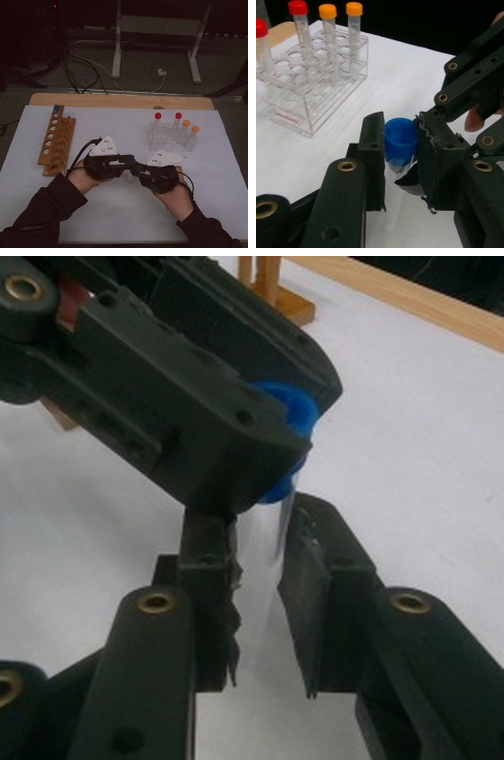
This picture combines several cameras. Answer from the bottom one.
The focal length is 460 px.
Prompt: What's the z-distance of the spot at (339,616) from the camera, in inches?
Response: 3.0

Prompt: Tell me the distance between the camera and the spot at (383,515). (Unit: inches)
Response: 10.6

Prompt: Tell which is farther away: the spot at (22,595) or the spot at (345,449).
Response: spot at (345,449)

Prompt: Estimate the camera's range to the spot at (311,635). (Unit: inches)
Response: 3.2

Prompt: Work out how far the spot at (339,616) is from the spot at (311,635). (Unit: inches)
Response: 0.3

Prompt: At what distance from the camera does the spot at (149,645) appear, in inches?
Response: 2.3

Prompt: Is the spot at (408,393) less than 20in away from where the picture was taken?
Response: yes

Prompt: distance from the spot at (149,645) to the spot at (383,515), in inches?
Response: 9.0

